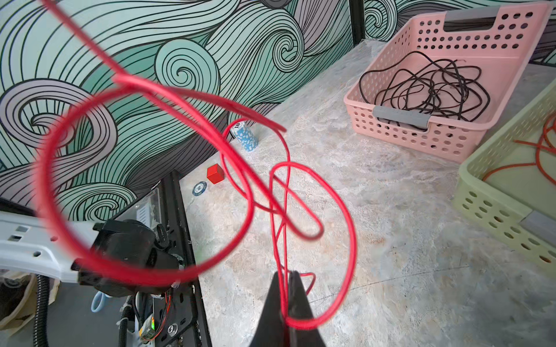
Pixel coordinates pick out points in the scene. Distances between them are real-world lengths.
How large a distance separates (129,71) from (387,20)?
69.5 centimetres

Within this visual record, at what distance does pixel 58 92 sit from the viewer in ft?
1.29

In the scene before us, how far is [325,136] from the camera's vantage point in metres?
0.45

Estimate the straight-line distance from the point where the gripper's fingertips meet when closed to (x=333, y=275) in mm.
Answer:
217

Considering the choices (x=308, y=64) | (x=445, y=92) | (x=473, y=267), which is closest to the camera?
(x=473, y=267)

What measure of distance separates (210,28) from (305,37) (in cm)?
28.0

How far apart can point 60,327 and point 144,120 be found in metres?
0.44

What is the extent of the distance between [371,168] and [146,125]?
1.783ft

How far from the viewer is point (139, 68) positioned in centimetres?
44.0

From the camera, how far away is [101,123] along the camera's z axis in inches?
17.85

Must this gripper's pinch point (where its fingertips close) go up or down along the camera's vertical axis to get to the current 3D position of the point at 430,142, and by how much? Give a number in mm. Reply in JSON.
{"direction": "up", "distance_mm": 92}

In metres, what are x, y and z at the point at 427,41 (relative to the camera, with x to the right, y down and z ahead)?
(0.327, -0.279, 0.449)

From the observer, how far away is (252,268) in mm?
329

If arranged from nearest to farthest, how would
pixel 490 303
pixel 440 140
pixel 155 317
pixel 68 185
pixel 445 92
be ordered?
pixel 490 303 < pixel 440 140 < pixel 155 317 < pixel 445 92 < pixel 68 185

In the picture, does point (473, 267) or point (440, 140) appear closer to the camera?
point (473, 267)

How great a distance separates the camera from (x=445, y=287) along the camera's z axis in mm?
230

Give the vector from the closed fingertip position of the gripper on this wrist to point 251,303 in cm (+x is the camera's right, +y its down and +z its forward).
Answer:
(-5.2, 13.9, 20.4)

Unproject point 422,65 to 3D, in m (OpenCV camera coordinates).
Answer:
(0.319, -0.232, 0.456)

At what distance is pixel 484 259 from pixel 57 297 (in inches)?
32.06

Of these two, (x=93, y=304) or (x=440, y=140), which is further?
(x=93, y=304)

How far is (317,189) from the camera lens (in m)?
0.37

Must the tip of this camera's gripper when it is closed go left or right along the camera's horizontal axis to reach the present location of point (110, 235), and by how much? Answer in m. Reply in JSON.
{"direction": "left", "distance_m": 0.242}

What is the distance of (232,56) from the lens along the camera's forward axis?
0.52 m

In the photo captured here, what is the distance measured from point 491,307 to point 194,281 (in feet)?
1.36

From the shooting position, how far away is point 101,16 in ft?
1.23

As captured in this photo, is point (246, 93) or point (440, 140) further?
point (246, 93)

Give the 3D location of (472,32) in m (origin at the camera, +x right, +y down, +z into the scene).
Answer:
(0.374, -0.262, 0.391)
